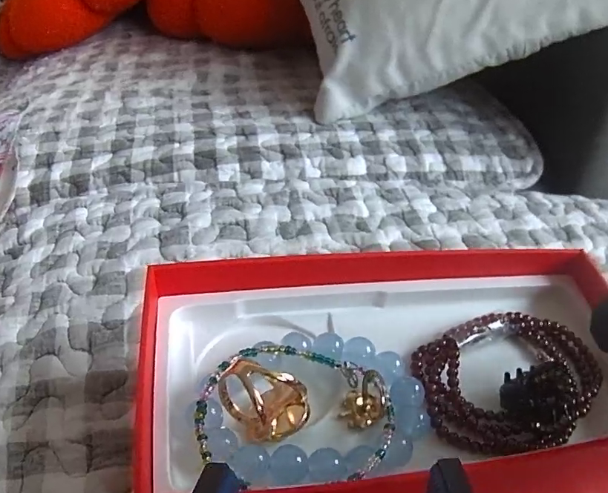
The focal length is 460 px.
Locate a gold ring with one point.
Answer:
[263,399]

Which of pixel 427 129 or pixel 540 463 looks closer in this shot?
pixel 540 463

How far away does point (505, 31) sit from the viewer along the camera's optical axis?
0.39 metres

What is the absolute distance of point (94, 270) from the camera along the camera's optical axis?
274 mm

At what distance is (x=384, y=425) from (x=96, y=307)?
0.16 metres

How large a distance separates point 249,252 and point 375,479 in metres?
0.18

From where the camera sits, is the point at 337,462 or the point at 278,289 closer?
the point at 337,462

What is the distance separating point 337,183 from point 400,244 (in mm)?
77

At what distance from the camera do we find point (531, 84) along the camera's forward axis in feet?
1.54

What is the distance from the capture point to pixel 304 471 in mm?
148

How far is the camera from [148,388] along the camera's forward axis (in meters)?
0.16

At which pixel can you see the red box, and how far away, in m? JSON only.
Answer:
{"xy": [159, 391], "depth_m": 0.167}

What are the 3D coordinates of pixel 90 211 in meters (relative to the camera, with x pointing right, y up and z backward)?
(-0.132, 0.024, -0.322)

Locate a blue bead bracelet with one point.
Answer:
[296, 465]

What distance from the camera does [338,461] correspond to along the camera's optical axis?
15.0 centimetres

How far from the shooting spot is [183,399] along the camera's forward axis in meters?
0.17

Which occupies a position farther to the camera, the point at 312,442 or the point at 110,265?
the point at 110,265

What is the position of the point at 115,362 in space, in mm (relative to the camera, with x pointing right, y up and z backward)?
(-84, -49, -228)

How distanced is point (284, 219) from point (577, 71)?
0.28 m

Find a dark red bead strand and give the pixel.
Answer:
(493, 388)

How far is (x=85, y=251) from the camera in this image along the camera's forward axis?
28.7cm
